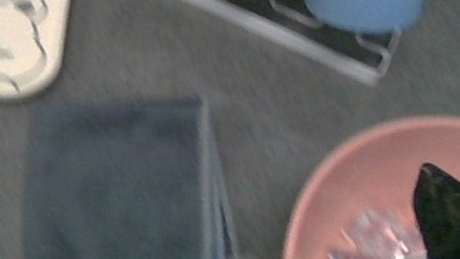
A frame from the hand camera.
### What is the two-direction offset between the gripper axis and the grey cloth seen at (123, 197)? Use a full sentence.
The planar move that aligns the end effector with the grey cloth seen at (123, 197) is 23 mm to the left and 179 mm down.

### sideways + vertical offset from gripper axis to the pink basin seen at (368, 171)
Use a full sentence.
The in-plane displacement from the gripper axis to the pink basin seen at (368, 171) amounts to 108 mm to the right and 132 mm down.

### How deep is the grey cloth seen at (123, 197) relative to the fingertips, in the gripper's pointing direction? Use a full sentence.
The remaining forward travel before the fingers are even with the grey cloth seen at (123, 197) is 179 mm.

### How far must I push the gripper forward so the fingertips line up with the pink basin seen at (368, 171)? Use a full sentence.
Depth-wise, along the approach, the pink basin seen at (368, 171) lies in front of the fingers by 150 mm.

